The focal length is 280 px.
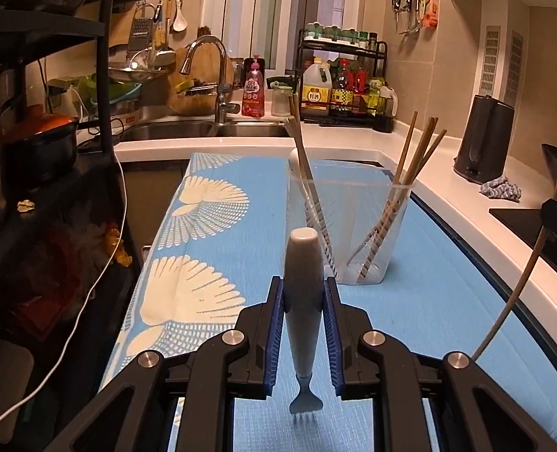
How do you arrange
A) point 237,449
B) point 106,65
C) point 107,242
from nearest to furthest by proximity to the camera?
point 237,449 < point 106,65 < point 107,242

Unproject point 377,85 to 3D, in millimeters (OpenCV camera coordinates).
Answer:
(437, -638, 1085)

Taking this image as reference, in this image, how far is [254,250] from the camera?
432 mm

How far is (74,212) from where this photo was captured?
691 mm

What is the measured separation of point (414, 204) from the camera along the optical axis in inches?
23.70

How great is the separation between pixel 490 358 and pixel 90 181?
855mm

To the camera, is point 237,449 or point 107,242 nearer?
point 237,449

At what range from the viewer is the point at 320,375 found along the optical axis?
0.252 meters

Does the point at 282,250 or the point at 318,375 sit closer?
the point at 318,375

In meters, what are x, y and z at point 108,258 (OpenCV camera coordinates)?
(-0.581, 0.114, 0.811)

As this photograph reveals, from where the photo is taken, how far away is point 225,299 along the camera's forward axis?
13.42 inches

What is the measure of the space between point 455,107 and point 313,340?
1.086 meters

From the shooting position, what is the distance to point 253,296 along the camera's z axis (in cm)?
34.9

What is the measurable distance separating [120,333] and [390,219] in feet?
1.228

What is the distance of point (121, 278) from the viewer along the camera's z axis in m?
0.787

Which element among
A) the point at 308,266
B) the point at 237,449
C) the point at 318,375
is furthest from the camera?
the point at 318,375

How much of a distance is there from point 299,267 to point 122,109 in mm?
1231

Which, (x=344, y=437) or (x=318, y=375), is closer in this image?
(x=344, y=437)

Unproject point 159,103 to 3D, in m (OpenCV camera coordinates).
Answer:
(-0.579, -0.571, 1.145)

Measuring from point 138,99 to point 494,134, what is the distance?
53.52 inches

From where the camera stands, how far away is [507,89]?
65.7 centimetres

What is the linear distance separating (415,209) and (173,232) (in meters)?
0.510

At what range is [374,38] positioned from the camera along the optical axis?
101.4 cm
